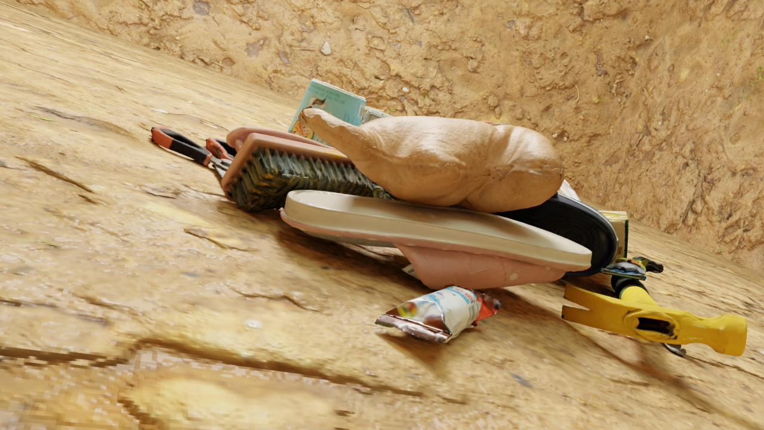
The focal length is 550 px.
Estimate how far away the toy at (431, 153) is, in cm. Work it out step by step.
Edges: (314, 131), (562, 163)
Physical span ≈ 21.0 cm
Span in pixels = √((562 − 314)² + (163 − 131)²) = 250 px
Distance = focal length × physical span ÷ span in pixels = 550 × 21.0 ÷ 250 = 46.2 cm
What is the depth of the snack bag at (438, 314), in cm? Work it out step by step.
Edges: (376, 322), (500, 302)
Physical span ≈ 8.0 cm
Span in pixels = √((500 − 376)² + (322 − 302)²) = 126 px
Distance = focal length × physical span ÷ span in pixels = 550 × 8.0 ÷ 126 = 34.9 cm
